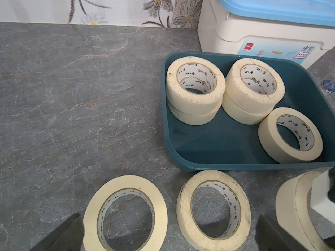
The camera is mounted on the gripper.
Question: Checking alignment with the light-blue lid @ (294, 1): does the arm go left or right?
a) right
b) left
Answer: a

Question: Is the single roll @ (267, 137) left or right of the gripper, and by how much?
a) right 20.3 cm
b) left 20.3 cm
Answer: a

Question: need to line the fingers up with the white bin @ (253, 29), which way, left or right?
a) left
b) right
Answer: b

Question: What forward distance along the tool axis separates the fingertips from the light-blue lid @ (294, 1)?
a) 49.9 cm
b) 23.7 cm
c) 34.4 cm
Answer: c

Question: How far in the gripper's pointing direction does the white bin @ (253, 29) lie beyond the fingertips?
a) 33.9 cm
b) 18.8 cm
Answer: a

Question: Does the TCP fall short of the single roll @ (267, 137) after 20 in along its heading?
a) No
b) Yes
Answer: a

